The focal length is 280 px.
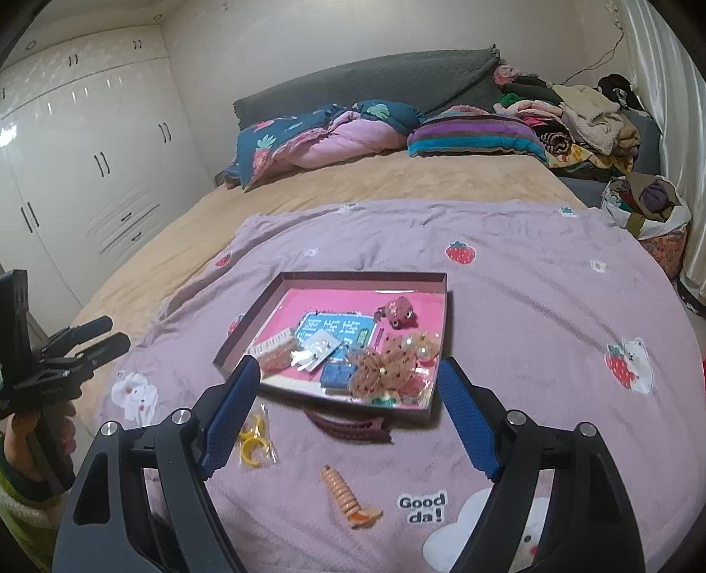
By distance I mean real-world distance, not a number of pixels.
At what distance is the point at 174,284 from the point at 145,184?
198.1 cm

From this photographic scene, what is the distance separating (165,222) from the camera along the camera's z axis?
2122 millimetres

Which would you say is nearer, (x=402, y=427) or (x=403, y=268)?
(x=402, y=427)

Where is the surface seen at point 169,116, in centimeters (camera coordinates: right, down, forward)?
(-182.6, -171.5, 192.0)

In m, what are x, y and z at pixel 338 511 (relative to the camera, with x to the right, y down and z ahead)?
(-0.013, 0.225, 0.208)

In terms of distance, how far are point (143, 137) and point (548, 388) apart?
118.23 inches

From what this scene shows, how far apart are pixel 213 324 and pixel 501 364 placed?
1.601 feet

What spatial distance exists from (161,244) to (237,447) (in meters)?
1.18

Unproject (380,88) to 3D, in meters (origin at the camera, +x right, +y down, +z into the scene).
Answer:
(0.201, -1.410, 1.597)

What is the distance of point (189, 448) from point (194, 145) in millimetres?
3177

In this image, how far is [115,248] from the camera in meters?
1.64

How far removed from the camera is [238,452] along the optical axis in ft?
0.91

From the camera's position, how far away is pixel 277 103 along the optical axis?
5.951 ft

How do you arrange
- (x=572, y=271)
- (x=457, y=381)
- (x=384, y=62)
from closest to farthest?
1. (x=457, y=381)
2. (x=572, y=271)
3. (x=384, y=62)

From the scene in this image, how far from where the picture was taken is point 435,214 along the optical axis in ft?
2.03

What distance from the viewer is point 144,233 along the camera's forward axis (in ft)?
6.26

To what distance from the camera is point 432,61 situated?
1407mm

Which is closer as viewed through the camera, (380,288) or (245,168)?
(380,288)

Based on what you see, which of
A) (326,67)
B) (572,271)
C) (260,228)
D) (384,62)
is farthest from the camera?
(326,67)

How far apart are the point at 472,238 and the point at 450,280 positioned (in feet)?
0.46

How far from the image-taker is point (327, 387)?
316 millimetres

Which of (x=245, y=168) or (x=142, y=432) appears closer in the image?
(x=142, y=432)

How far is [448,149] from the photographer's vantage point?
1.03m
